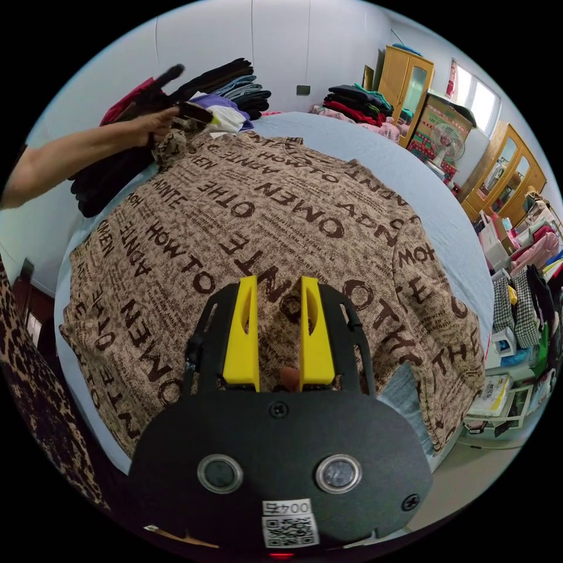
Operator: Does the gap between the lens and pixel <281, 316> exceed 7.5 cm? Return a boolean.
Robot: true
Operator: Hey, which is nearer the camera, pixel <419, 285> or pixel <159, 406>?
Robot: pixel <159, 406>
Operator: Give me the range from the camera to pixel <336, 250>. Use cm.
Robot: approximately 19.1 cm
